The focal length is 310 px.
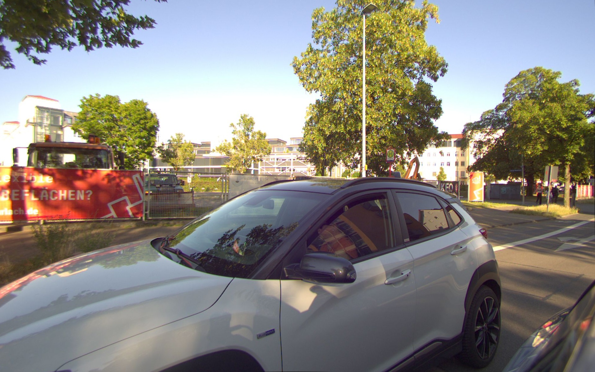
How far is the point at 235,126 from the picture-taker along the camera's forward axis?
31519 millimetres

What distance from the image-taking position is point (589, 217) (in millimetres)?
16826

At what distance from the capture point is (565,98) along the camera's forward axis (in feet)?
65.8

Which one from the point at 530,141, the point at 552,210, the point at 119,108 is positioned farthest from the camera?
the point at 119,108

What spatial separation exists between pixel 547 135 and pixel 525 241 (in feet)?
62.3

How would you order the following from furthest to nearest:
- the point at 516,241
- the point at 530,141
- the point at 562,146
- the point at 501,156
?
the point at 501,156 > the point at 530,141 > the point at 562,146 > the point at 516,241

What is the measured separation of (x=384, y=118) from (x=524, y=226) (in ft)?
24.7

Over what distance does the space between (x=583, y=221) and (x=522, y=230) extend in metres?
6.44

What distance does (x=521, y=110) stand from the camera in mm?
20568

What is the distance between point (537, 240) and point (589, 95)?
16.5 metres

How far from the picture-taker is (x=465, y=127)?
39970 millimetres

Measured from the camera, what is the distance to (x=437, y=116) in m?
15.1

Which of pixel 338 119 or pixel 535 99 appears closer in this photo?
pixel 338 119

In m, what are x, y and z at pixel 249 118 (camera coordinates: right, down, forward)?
(-4.57, -6.35, 31.78)

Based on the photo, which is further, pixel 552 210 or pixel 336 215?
pixel 552 210

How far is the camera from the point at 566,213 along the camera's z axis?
18.6 meters

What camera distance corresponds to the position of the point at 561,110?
18809 mm

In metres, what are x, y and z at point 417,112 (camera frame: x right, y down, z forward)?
(6.80, -3.70, 16.85)

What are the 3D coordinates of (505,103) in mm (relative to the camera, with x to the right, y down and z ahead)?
(25716, -9203, 37304)

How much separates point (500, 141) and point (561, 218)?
2615 centimetres

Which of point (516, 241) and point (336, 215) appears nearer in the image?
point (336, 215)

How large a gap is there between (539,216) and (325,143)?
12.1 m

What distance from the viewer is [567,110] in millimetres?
19369
